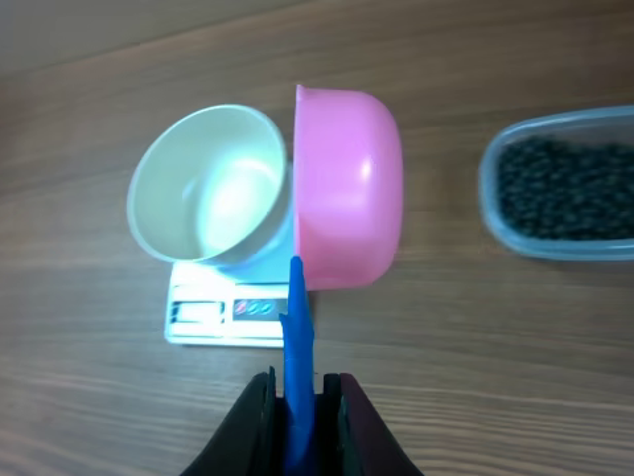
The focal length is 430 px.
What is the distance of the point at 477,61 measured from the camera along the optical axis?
1.573ft

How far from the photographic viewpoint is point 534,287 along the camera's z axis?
379 mm

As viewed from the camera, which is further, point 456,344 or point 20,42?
point 20,42

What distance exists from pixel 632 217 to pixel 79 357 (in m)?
0.576

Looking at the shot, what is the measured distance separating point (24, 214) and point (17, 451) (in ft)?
1.084

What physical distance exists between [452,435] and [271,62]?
49.0 cm

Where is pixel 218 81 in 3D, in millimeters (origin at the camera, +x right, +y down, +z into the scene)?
(-139, -220, 597)

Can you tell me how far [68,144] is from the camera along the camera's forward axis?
0.653 metres

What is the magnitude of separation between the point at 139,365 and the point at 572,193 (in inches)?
18.02

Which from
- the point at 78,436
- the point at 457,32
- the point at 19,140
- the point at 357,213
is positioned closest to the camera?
the point at 357,213

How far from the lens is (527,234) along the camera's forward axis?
0.329m

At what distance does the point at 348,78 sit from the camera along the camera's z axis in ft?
1.727

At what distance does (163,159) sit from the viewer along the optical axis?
44.7 cm

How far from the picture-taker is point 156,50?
2.194 ft

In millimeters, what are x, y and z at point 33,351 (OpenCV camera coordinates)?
(-357, 142, 525)

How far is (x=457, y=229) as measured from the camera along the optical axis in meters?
0.418

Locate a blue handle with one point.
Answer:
(297, 324)

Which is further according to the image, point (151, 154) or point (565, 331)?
point (151, 154)
